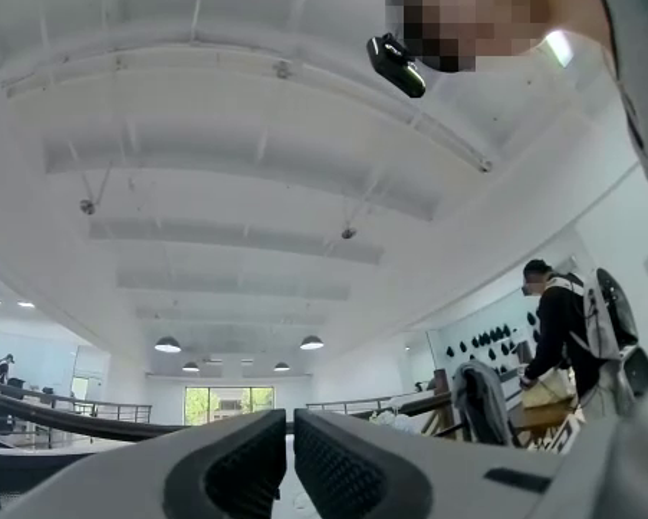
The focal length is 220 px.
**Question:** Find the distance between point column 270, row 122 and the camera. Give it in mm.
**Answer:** 2147 millimeters

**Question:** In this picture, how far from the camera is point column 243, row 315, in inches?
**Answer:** 206.8 inches

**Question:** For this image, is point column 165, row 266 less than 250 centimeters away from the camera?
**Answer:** No

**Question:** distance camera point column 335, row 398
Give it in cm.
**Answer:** 541.3 centimeters

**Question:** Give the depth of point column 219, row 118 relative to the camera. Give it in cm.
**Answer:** 196.5 centimeters

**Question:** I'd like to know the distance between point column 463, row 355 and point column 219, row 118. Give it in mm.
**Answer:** 5914 millimeters

